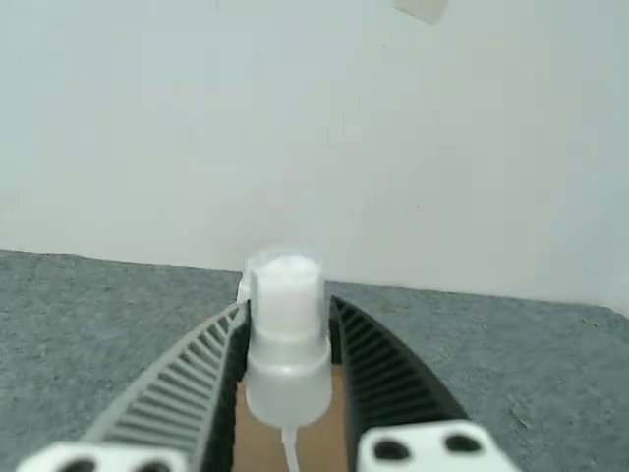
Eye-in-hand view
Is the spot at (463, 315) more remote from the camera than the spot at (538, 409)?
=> Yes.
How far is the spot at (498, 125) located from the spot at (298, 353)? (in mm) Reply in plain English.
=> Close to 474 mm.
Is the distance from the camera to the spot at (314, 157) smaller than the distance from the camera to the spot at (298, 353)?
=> No.
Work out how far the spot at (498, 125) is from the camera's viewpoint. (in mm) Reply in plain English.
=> It's roughly 511 mm from the lens.
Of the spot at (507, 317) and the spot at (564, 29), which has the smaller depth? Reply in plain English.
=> Closer: the spot at (564, 29)
